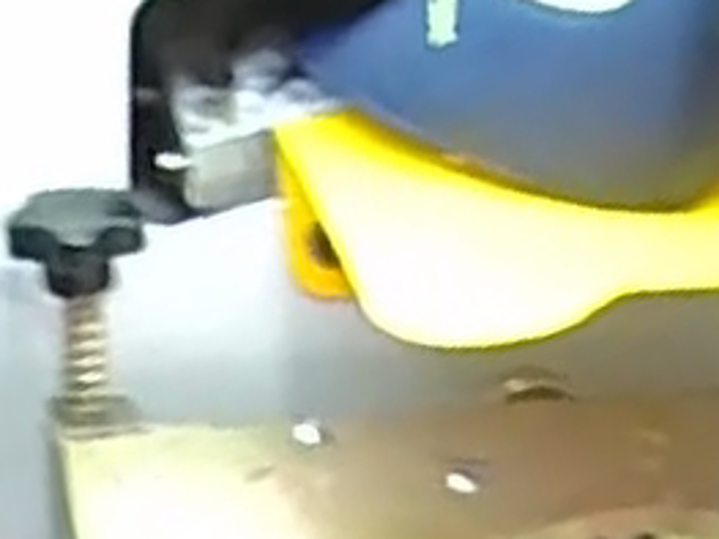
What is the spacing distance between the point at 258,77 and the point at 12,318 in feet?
0.35

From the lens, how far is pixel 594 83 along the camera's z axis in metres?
0.49

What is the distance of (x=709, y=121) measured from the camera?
49.6cm

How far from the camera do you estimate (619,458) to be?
1.709 feet

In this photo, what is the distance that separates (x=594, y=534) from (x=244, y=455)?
0.10 metres

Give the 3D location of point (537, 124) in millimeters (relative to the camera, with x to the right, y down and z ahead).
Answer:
(46, -37, 500)

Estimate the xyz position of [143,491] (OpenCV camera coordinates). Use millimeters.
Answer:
(-56, 57, 505)

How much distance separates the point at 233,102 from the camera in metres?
0.59

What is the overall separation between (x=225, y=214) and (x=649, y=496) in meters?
0.15

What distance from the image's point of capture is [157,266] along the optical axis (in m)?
0.58

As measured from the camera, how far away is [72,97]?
54.1cm

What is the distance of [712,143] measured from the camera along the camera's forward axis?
19.86 inches

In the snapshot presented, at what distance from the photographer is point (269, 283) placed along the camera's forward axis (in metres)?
0.58

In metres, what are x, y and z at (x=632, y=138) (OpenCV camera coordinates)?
(0.069, -0.033, 0.491)

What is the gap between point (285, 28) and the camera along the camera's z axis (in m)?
0.61
